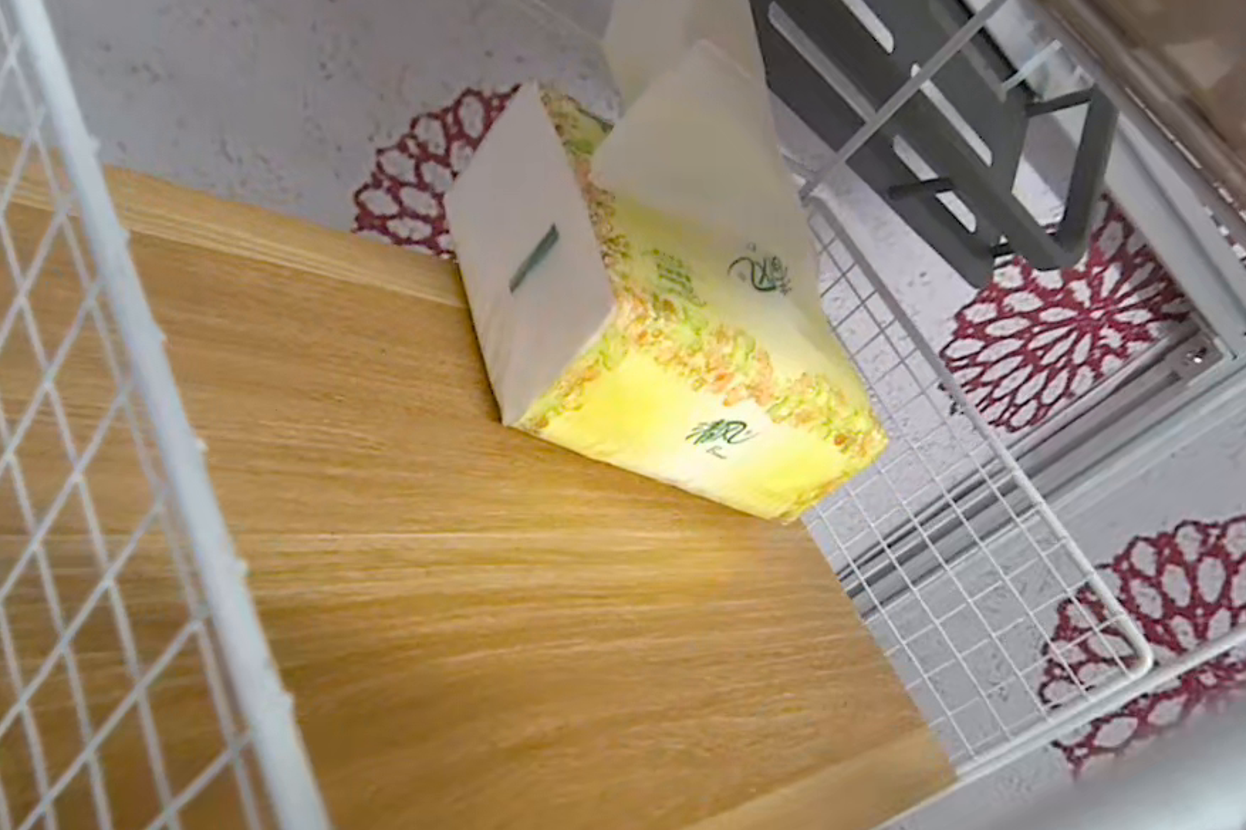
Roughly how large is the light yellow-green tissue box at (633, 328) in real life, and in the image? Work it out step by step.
Physical size ≈ 14.3 cm
Endpoints: (449, 194), (842, 482)
Size in pixels = √((842 - 449)² + (482 - 194)²) = 487 px
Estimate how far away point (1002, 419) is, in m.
0.73
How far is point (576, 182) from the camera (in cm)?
24.4
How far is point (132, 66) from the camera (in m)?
0.43
